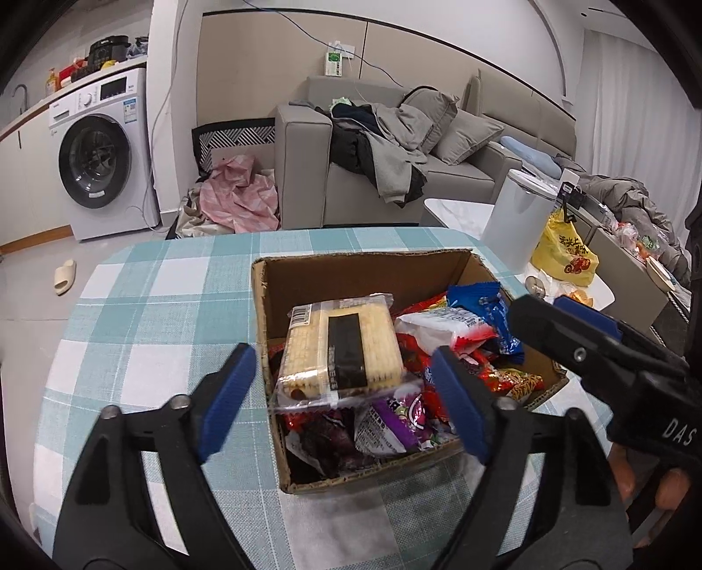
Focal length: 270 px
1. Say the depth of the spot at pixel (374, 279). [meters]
0.28
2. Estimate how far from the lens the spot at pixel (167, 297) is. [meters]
0.35
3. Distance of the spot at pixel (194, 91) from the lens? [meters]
1.43
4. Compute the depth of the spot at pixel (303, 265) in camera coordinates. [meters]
0.25
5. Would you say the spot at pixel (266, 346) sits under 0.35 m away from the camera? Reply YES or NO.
YES
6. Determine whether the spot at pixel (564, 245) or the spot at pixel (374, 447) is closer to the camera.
spot at pixel (374, 447)
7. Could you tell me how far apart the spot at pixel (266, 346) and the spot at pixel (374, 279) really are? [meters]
0.15
